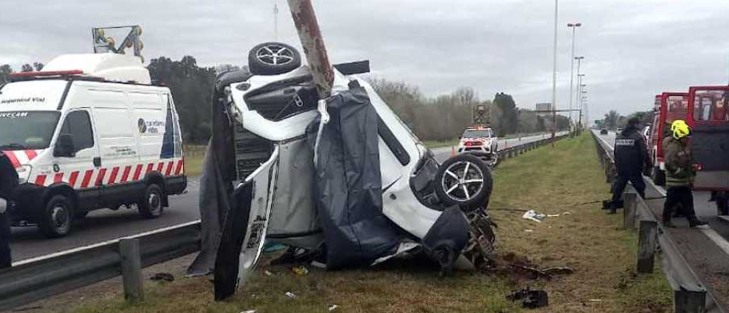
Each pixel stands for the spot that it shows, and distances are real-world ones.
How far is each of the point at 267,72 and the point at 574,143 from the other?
176 ft

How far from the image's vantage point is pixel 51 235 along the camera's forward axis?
993cm

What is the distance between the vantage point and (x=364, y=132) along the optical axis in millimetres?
6449

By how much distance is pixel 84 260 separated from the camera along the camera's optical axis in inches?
195

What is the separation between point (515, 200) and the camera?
538 inches

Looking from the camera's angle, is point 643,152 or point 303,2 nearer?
point 303,2

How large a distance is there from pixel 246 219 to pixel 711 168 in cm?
831

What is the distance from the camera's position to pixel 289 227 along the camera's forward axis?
643 centimetres

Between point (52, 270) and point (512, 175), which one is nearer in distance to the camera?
point (52, 270)

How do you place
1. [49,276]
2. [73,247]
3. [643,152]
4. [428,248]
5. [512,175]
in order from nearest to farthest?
1. [49,276]
2. [428,248]
3. [73,247]
4. [643,152]
5. [512,175]

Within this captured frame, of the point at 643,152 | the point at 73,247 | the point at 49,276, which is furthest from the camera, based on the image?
the point at 643,152

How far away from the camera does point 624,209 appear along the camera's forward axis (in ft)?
32.0

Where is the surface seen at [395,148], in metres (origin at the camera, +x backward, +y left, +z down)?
(-6.69, -0.30, -0.07)

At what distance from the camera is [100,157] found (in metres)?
11.0

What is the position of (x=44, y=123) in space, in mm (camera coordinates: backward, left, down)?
(-10176, 4777, -495)

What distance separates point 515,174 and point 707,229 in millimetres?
11444

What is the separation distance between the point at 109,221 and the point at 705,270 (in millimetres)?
9508

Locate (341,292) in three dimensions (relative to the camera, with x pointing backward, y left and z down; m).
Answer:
(-5.91, 0.20, 1.17)

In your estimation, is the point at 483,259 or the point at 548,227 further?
the point at 548,227

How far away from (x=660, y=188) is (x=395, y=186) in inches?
518

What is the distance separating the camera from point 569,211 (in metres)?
12.1

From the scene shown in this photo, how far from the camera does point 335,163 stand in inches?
248

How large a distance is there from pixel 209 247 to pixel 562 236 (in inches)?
189
